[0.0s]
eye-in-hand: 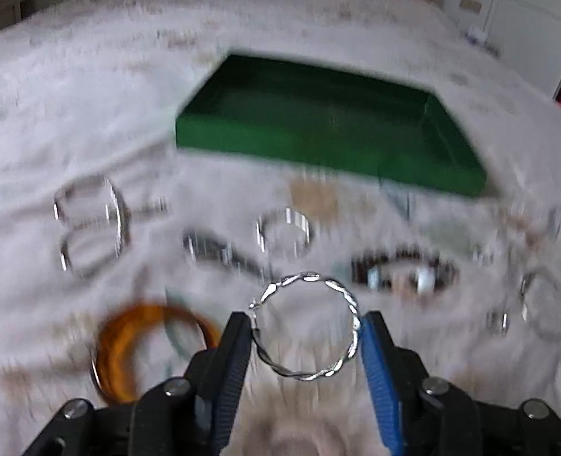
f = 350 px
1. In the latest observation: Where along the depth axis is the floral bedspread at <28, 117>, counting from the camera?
334 mm
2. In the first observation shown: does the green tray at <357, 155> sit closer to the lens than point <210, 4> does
Yes
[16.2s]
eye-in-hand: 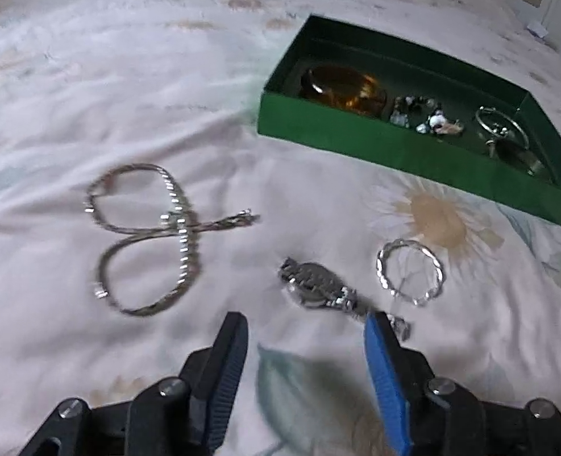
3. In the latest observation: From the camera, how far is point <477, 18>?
821 mm
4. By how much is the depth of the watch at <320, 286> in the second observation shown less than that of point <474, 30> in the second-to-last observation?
1411 mm
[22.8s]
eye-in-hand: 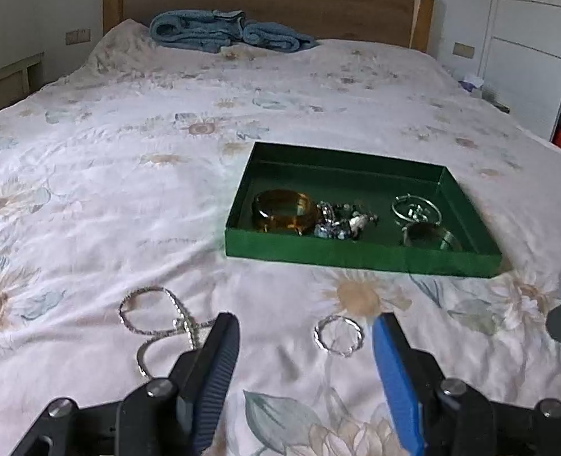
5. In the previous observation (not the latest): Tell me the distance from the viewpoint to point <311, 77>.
270 mm
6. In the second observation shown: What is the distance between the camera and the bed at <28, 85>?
266 mm
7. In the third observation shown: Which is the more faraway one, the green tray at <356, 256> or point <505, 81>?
Point <505, 81>
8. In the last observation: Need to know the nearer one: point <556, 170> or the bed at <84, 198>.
The bed at <84, 198>
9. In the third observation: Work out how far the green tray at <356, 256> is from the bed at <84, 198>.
355 mm
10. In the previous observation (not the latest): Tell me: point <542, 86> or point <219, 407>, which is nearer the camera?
Point <219, 407>
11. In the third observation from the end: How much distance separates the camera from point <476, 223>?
284 mm
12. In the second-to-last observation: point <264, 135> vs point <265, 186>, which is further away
Point <264, 135>
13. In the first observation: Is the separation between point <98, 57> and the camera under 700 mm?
Yes
